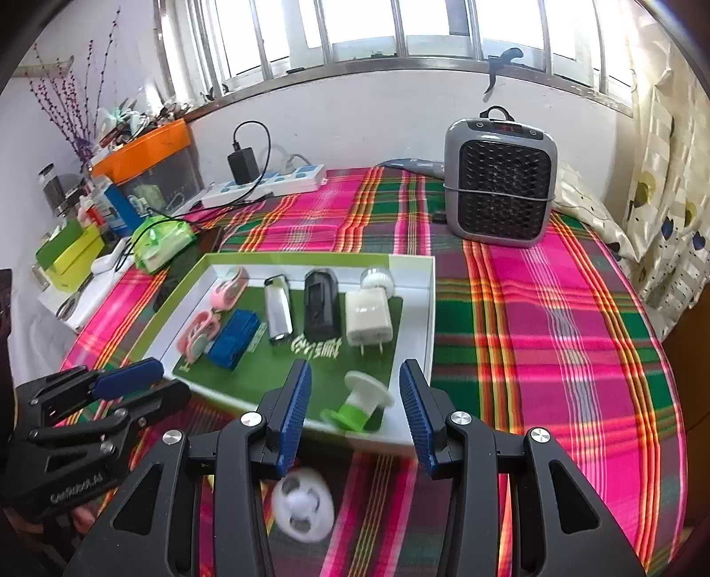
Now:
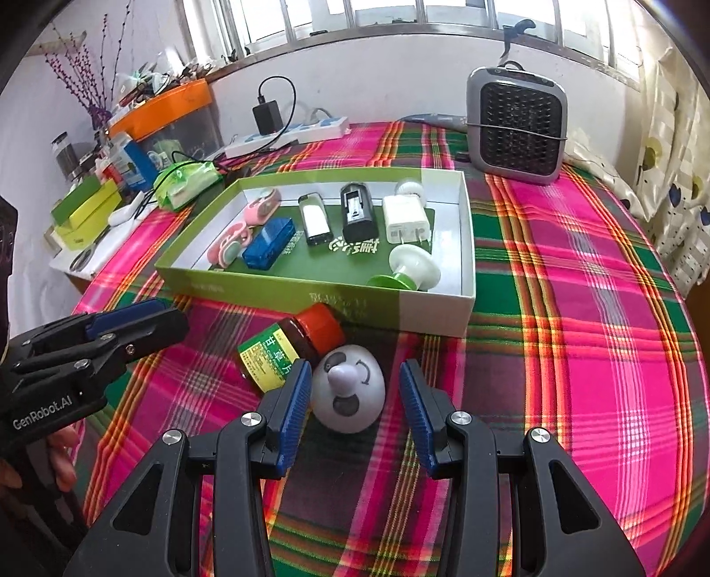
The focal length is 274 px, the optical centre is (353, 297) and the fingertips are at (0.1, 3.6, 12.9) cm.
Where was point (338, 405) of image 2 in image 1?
[293, 524]
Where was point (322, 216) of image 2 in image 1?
[286, 308]
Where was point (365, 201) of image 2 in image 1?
[327, 296]
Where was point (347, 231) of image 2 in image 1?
[308, 334]
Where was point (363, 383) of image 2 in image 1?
[313, 510]
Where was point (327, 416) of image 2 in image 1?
[286, 528]
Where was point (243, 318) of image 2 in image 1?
[213, 419]
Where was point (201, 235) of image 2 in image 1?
[171, 320]
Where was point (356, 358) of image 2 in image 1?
[308, 485]
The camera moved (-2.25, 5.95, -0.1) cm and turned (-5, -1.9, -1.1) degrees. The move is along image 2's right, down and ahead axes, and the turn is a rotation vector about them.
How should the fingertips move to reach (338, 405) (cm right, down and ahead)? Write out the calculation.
Match in image 1: (293, 524)
Lens distortion: too large to triangulate
Depth ≈ 11.6 cm
Right of the camera ≈ -0.7 cm
Down from the camera ≈ 4.8 cm
Offset = (right, down, depth) − fingertips = (-0.7, 4.8, 11.6) − (0.1, 3.6, 12.9) = (-0.8, 1.2, -1.3) cm
Between the fingers? yes
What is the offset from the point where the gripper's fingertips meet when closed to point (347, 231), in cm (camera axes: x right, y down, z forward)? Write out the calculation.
Match in image 1: (308, 334)
Lens distortion: small
Without the rotation = (308, 334) rotated by (5, 1.9, 1.1) degrees = (317, 309)
Shift in y = 309 − 231 = 78 px
Pixels from centre = 309 − 297 = 12 px
Depth = (focal length × move down − pixels from centre × move ahead) / shift = (274 × 5.95 − 12 × (-0.1)) / 78 = (1630.3 − (-1.2)) / 78 = 1631.5 / 78 = 20.9 cm
Right of the camera = (x − centre x) × depth / focal length = (347 − 353) × 20.9 / 274 = -0.5 cm
Down from the camera = (y − centre y) × depth / focal length = (231 − 297) × 20.9 / 274 = -5.0 cm
Offset = (right, down, depth) − fingertips = (-0.5, -5.0, 20.9) − (0.1, 3.6, 12.9) = (-0.6, -8.6, 8.0) cm
Between the fingers? no
